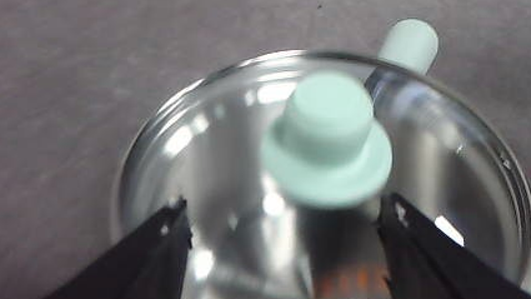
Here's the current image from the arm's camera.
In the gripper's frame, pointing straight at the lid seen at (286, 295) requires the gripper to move down.
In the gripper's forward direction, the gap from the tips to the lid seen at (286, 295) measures 7.5 centimetres.
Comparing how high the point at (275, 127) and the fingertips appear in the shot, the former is higher.
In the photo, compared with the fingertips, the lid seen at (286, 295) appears lower.
